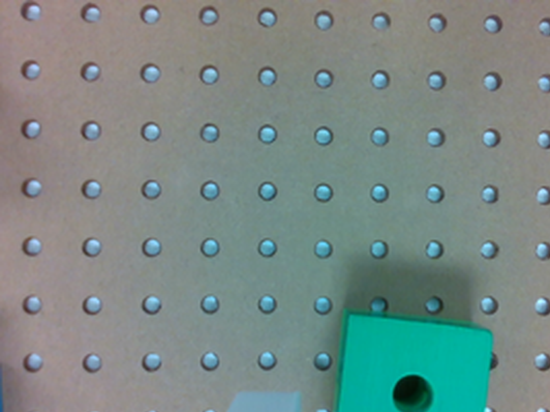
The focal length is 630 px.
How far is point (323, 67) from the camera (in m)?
0.282
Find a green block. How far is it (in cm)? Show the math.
Position in the image: (412, 373)
Endpoints: (338, 386), (484, 400)
Size in pixels = √((484 - 338)² + (400 - 386)²) = 147 px
Real size ≈ 6.0 cm
Distance = focal length · real size / size in pixels = 630 · 6.0 / 147 = 25.7 cm
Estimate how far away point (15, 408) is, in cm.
27.8
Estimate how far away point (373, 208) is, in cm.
28.5
